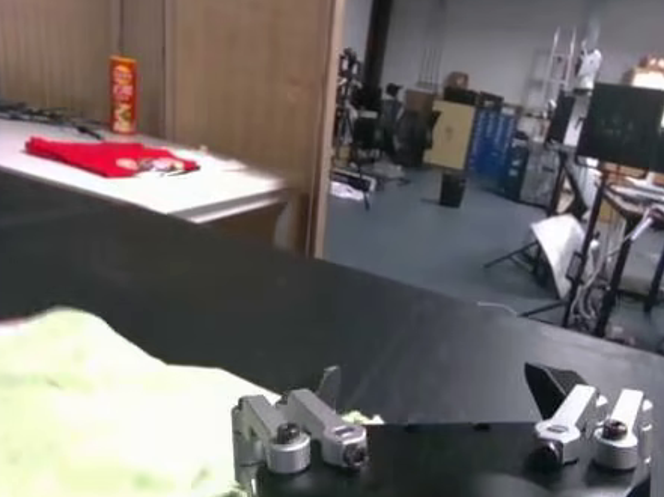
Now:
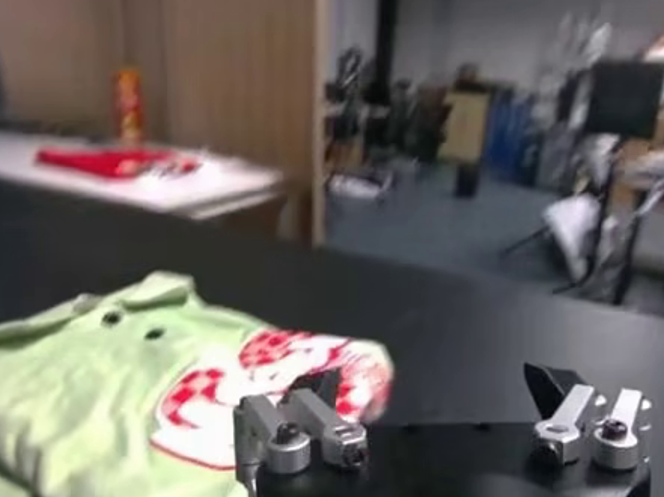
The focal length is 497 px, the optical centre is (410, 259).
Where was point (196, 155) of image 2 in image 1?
[196, 154]
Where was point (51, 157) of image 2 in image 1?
[42, 147]
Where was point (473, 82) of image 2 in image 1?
[462, 92]
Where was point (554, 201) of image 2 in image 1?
[540, 217]
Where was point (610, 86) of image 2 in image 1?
[607, 109]
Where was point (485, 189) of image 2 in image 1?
[469, 199]
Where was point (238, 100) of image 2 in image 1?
[238, 98]
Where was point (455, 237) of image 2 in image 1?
[440, 247]
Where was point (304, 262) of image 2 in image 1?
[324, 284]
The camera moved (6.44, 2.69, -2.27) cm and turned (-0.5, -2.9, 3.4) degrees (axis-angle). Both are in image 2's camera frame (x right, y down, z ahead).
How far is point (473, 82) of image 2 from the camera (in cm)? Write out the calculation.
In image 1: (462, 92)
Lens distortion: small
Without the rotation = (462, 92) rotated by (0.5, 2.9, -3.4) degrees = (478, 83)
Disparity in x = 478 − 473 = 5 px, too small to triangulate
Depth by eye ≈ 750.5 cm
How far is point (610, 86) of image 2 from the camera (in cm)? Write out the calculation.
In image 1: (607, 109)
Lens distortion: small
Without the rotation = (607, 109) rotated by (0.5, 2.9, -3.4) degrees = (628, 89)
Disparity in x = 628 − 610 = 18 px
Pixels from centre = 628 − 410 = 218 px
Depth = (focal length × move right − pixels from centre × move ahead) / disparity = (497 × 6.44 − 218 × (-2.27)) / 18 = (3200.68 − (-494.86)) / 18 = 3695.54 / 18 = 205.3 cm
